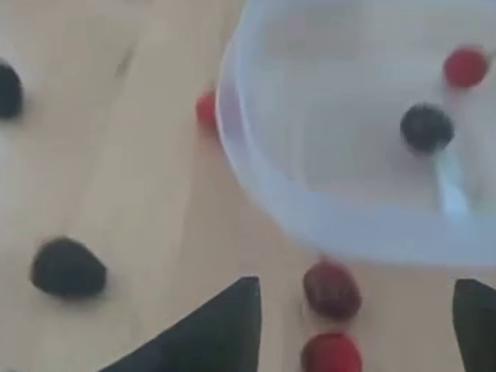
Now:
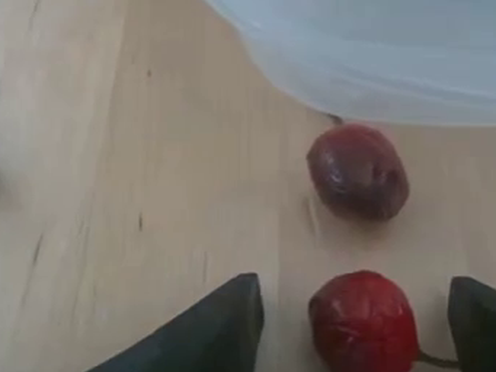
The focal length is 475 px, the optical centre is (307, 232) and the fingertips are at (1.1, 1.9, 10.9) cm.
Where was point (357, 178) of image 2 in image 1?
[330, 295]
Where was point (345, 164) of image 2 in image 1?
[324, 286]
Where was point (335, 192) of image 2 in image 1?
[317, 301]
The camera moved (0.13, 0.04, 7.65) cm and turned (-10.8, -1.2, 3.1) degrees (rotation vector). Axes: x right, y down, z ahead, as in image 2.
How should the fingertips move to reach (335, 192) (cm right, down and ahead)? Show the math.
Same point in image 1: (317, 301)
Lens distortion: small
With the camera's turn undone = (317, 301) rotated by (10.8, 1.2, -3.1) degrees = (328, 210)
Disparity in y = 210 - 192 = 18 px
Pixels from centre = 210 - 232 = -22 px
Depth = (focal length * move down - pixels from centre * move ahead) / disparity = (475 * 0.04 - (-22) * 7.65) / 18 = (19 - (-168.3)) / 18 = 187.3 / 18 = 10.4 cm
Right of the camera = (x - centre x) * depth / focal length = (335 - 307) * 10.4 / 475 = 0.6 cm
Down from the camera = (y - centre y) * depth / focal length = (192 - 232) * 10.4 / 475 = -0.9 cm
Offset = (right, down, depth) - fingertips = (0.6, -0.9, 10.4) - (1.1, 1.9, 10.9) = (-0.5, -2.8, -0.5) cm
Between the fingers? no
